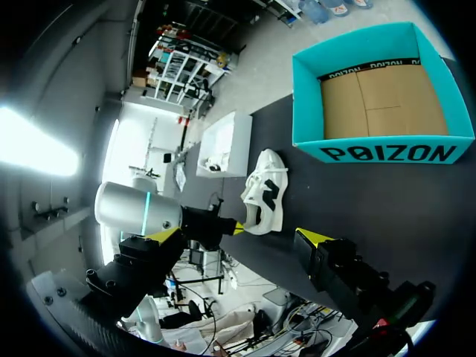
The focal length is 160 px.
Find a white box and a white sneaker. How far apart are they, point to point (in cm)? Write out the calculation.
White box: at (225, 139), depth ~ 89.3 cm
White sneaker: at (266, 184), depth ~ 48.4 cm
Offset across the image ~ 28.6 cm
Depth offset = 89.3 - 48.4 = 40.9 cm
Total distance = sqrt(offset across the image**2 + depth offset**2) = sqrt(28.6**2 + 40.9**2) = 49.9 cm
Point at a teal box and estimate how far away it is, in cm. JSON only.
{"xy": [336, 56], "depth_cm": 27.3}
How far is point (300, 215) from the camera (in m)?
0.437
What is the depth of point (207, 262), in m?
1.909
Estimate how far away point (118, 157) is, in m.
3.731
